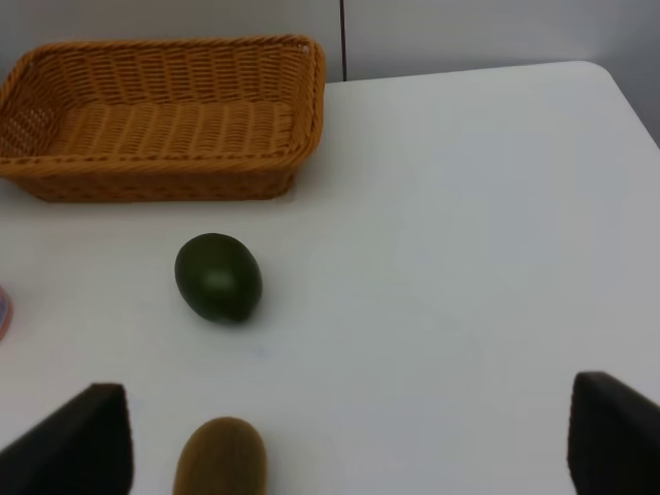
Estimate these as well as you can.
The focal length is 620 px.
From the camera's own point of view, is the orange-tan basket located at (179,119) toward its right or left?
Left
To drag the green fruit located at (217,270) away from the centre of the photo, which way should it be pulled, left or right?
Left
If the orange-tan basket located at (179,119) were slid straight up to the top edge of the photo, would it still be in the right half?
No
